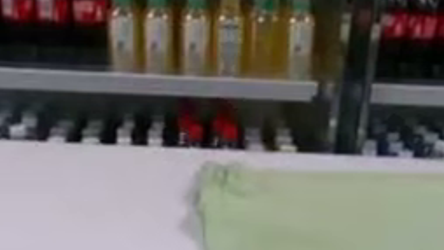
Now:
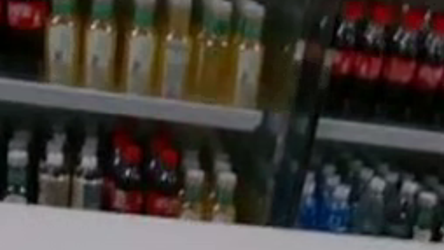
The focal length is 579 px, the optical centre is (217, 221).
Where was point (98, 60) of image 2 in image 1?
[157, 45]
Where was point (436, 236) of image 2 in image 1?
out of view
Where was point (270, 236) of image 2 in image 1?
[289, 164]
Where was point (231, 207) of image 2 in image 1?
hidden
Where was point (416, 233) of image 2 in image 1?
out of view
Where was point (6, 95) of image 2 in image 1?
[76, 86]
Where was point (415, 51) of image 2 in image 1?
out of view
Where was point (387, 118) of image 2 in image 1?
out of view
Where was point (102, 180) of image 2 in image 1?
hidden
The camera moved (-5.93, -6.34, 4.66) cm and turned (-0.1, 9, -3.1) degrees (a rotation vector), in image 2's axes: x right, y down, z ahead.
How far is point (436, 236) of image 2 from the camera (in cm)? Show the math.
In image 1: out of view, so can't triangulate
Depth by eye ≈ 140.0 cm
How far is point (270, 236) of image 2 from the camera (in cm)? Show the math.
In image 1: (289, 164)
Lens distortion: small
With the camera's turn undone = (289, 164) rotated by (0.1, -9, 3.1) degrees = (201, 165)
Parallax in y = 165 − 236 = -71 px
Pixels from centre = 165 − 221 = -56 px
Depth = (focal length × move down − pixels from centre × move ahead) ÷ parallax = (579 × (-6.34) − (-56) × 4.66) ÷ (-71) = (-3670.86 − (-260.96)) ÷ (-71) = -3409.9 ÷ (-71) = 48.0 cm
